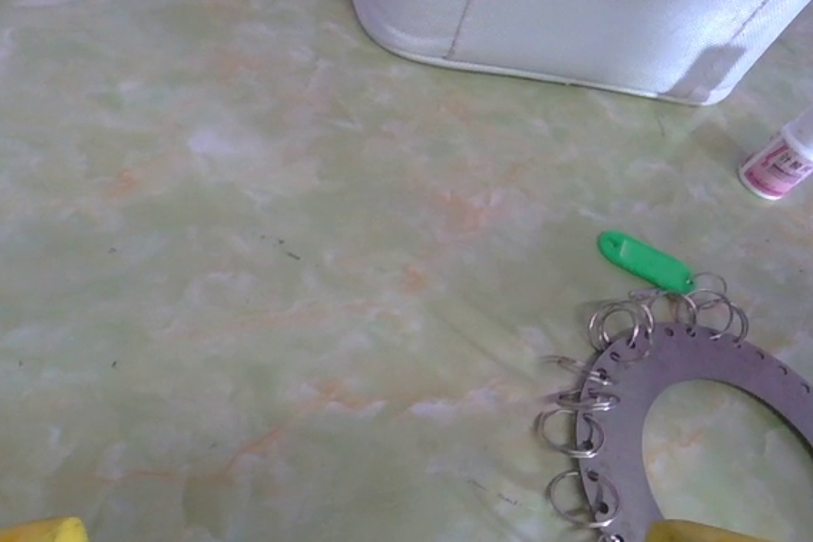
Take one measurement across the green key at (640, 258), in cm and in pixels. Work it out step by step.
Actual size ≈ 4.9 cm
Opposite edges: (599, 237), (693, 286)
Size in pixels = √((693 − 599)² + (286 − 237)²) = 106 px
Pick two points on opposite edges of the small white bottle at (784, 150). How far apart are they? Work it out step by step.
Actual size ≈ 2.6 cm
Opposite edges: (773, 137), (806, 175)
Size in pixels = √((806 − 773)² + (175 − 137)²) = 50 px
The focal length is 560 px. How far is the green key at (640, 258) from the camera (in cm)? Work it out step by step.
Depth = focal length × actual size / size in pixels = 560 × 4.9 / 106 = 25.9 cm
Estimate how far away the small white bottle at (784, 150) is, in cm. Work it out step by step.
Depth = focal length × actual size / size in pixels = 560 × 2.6 / 50 = 29.1 cm
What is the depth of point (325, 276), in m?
0.223
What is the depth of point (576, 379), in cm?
22.5
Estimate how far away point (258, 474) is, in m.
0.180
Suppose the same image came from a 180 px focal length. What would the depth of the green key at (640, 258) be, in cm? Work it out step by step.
Depth = focal length × actual size / size in pixels = 180 × 4.9 / 106 = 8.3 cm
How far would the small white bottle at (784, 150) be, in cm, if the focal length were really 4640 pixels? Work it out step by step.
Depth = focal length × actual size / size in pixels = 4640 × 2.6 / 50 = 241.3 cm
